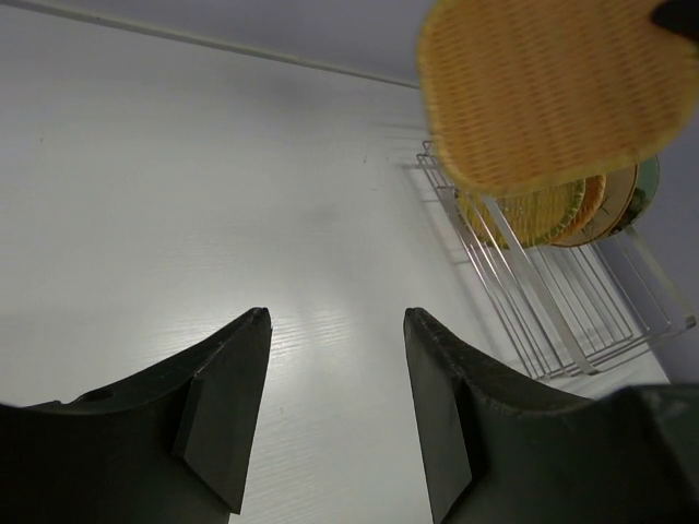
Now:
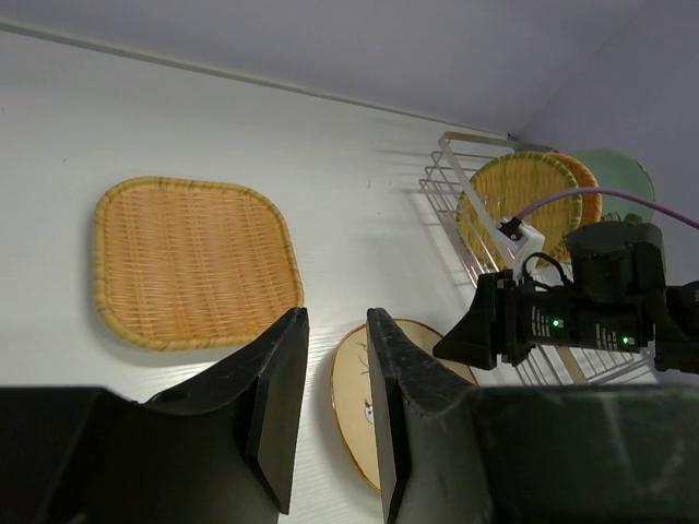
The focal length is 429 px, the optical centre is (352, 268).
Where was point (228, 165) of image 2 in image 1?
[215, 140]
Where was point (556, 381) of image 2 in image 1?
[555, 359]
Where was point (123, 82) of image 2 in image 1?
[100, 51]
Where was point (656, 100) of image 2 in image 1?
hidden
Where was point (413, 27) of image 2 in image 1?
out of view
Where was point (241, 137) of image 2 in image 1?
[229, 109]
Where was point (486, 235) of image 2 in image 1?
[486, 212]
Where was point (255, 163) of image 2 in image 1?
[243, 137]
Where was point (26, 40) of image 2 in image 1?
out of view
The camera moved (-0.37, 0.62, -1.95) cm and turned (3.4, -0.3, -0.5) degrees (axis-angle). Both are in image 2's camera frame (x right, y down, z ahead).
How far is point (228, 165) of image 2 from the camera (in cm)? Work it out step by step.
Same point in image 1: (215, 140)
Lens distortion: small
Corrected for the turn = (215, 140) rotated by (-3.4, 0.3, 0.5) degrees = (221, 166)
Parallax in x = 221 − 228 = -7 px, too small to triangulate
Depth by eye ≈ 53.9 cm
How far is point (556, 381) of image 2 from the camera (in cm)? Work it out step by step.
Same point in image 1: (555, 359)
Lens distortion: small
Corrected for the turn = (555, 359) rotated by (-3.4, 0.3, 0.5) degrees = (560, 388)
Parallax in y = 388 − 381 = 7 px, too small to triangulate
Depth by eye ≈ 59.8 cm
